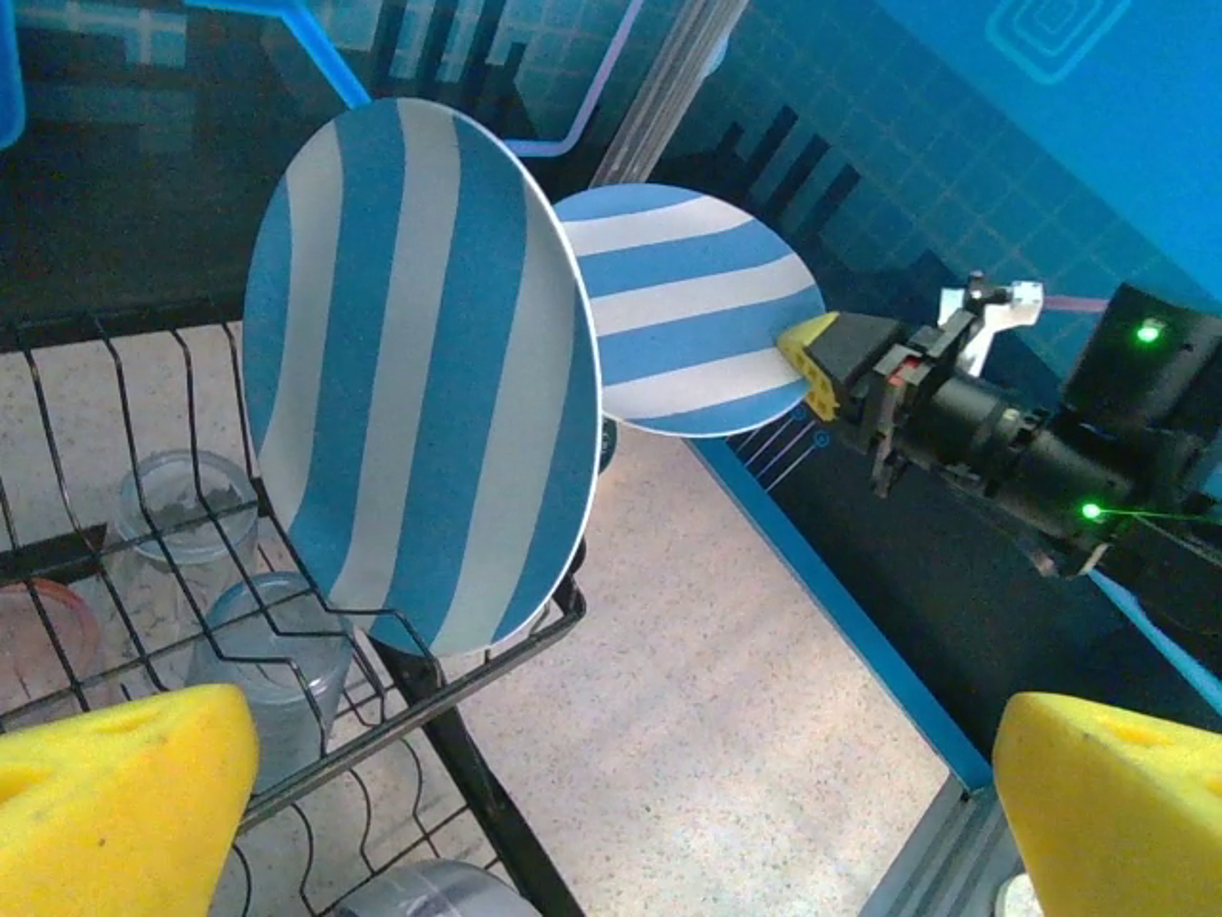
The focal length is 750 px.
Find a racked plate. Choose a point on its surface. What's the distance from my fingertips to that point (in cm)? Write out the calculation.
Where the fingertips would meet: at (621, 730), depth: about 9.3 cm
Racked plate: at (421, 383), depth: about 27.1 cm
Ahead = object depth - fingertip depth = 27.1 - 9.3 = 17.8 cm
Right of the fingertips: about -7.1 cm
Down from the fingertips: about -6.1 cm
Distance = sqrt(ahead^2 + right^2 + down^2) = sqrt(17.8^2 + (-7.1)^2 + (-6.1)^2) = 20.1 cm
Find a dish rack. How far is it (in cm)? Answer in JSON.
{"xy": [468, 774], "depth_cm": 44.7}
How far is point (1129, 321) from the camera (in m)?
0.33
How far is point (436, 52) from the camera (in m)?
0.58
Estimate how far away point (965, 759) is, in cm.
72.3
